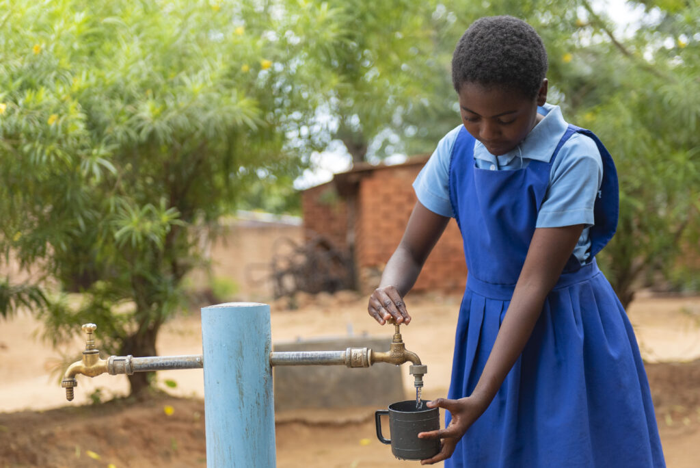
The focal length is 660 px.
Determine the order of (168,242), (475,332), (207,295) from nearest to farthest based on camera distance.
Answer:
(475,332) → (168,242) → (207,295)

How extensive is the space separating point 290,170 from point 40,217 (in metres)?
1.72

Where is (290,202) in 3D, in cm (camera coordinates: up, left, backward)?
(88, 164, -1833)

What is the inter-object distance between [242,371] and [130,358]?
0.27m

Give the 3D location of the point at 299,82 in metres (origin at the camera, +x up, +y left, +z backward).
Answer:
(0.91, 0.30, -4.00)

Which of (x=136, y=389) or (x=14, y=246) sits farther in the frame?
(x=136, y=389)

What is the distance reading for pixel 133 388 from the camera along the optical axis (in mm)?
4098

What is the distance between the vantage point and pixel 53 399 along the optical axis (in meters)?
5.51

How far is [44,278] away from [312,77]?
6.26 feet

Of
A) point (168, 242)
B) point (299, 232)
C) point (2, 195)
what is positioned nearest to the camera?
point (2, 195)

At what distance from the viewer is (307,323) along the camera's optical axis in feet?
31.4

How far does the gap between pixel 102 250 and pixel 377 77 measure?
6.81 ft

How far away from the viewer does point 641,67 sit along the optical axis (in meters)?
4.16

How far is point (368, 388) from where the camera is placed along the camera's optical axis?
450 centimetres

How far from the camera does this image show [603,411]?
1401mm

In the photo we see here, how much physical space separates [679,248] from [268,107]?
286 centimetres

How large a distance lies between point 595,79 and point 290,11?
273 cm

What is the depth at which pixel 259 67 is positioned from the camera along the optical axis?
393 cm

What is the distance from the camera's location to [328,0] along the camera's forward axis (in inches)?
161

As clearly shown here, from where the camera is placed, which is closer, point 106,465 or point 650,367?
point 106,465

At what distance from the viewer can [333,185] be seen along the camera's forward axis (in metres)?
14.7

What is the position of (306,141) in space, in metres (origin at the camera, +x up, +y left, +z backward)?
(0.61, 0.29, -4.41)

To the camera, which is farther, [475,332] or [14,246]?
[14,246]
